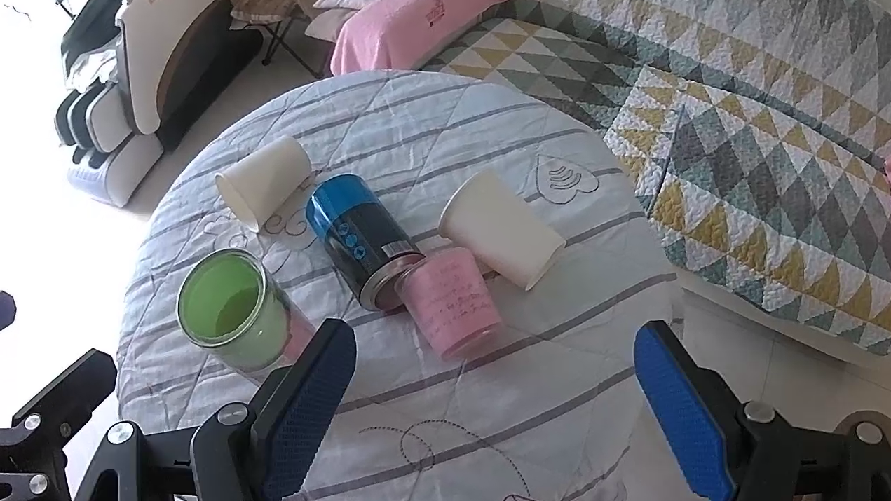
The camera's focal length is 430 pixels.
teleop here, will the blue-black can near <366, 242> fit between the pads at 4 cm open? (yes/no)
No.
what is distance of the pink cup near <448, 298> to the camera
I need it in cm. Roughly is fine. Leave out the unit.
30
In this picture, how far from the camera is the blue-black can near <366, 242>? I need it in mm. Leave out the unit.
322
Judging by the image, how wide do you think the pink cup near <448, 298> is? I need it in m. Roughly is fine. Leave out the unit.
0.06
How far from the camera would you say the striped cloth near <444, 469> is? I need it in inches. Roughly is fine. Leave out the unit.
11
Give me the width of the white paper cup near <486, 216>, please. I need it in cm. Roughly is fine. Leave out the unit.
6
